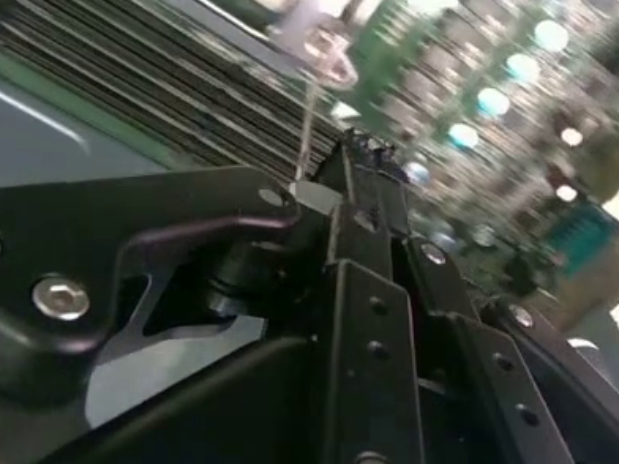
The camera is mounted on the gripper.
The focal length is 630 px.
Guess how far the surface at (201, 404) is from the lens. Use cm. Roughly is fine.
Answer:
7 cm from the camera.
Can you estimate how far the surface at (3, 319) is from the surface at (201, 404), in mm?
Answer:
Just about 23 mm.
